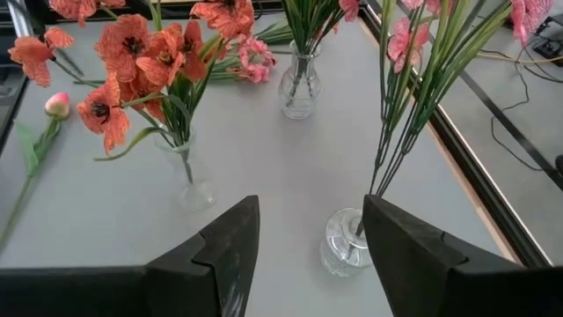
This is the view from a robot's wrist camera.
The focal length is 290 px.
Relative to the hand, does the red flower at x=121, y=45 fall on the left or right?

left

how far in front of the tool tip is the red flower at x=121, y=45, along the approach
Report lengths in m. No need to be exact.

roughly 0.12 metres

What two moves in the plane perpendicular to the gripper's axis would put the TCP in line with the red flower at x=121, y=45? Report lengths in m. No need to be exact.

left by 0.12 metres, up by 0.06 metres

